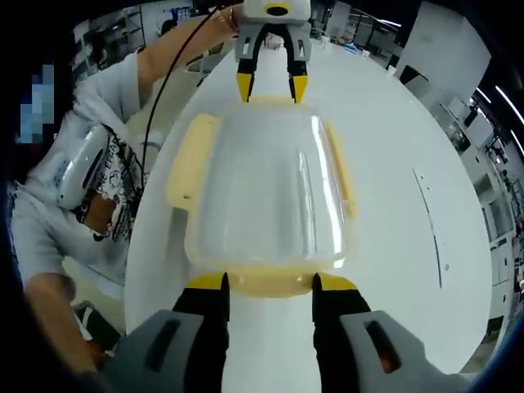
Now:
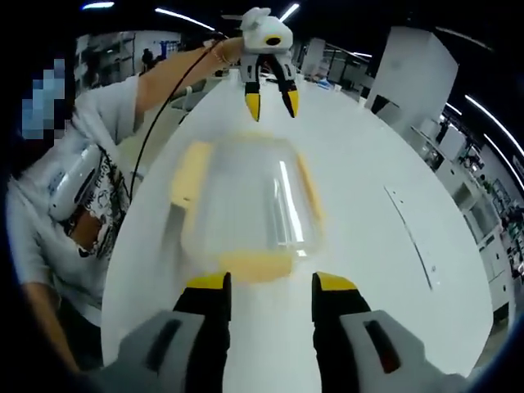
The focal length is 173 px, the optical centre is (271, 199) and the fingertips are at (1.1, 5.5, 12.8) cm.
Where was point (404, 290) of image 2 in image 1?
[415, 290]
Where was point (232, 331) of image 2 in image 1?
[231, 332]
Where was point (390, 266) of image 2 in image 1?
[407, 262]
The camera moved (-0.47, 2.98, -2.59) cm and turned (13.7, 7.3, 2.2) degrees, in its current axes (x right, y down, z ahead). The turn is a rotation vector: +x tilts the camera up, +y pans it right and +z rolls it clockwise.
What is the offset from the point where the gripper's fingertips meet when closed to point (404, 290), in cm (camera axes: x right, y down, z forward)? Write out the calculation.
Match in image 1: (415, 290)
Lens distortion: noticeable, but triangulation still works here
With the camera's turn undone = (415, 290) rotated by (-13.7, -7.3, -2.2) degrees = (404, 332)
Shift in y = 332 - 290 = 42 px
Pixels from centre = 332 - 199 = 133 px
Depth = (focal length × move down - pixels from centre × move ahead) / shift = (173 × 2.98 - 133 × (-2.59)) / 42 = (515.54 - (-344.47)) / 42 = 860.01 / 42 = 20.5 cm
Right of the camera ≈ 23.5 cm
Down from the camera ≈ 16.1 cm
Offset = (right, down, depth) - fingertips = (23.5, 16.1, 20.5) - (1.1, 5.5, 12.8) = (22.4, 10.6, 7.7) cm
Would the fingertips close on that exact spot? no
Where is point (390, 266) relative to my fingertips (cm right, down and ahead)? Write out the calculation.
Match in image 1: (407, 262)
Lens distortion: noticeable, but triangulation still works here
With the camera's turn undone = (407, 262) rotated by (-13.7, -7.3, -2.2) degrees = (390, 300)
Shift in y = 300 - 266 = 34 px
Pixels from centre = 300 - 199 = 101 px
Depth = (focal length × move down - pixels from centre × move ahead) / shift = (173 × 2.98 - 101 × (-2.59)) / 34 = (515.54 - (-261.59)) / 34 = 777.13 / 34 = 22.9 cm
Right of the camera ≈ 20.5 cm
Down from the camera ≈ 11.6 cm
Offset = (right, down, depth) - fingertips = (20.5, 11.6, 22.9) - (1.1, 5.5, 12.8) = (19.4, 6.1, 10.1) cm
Would the fingertips close on that exact spot? no
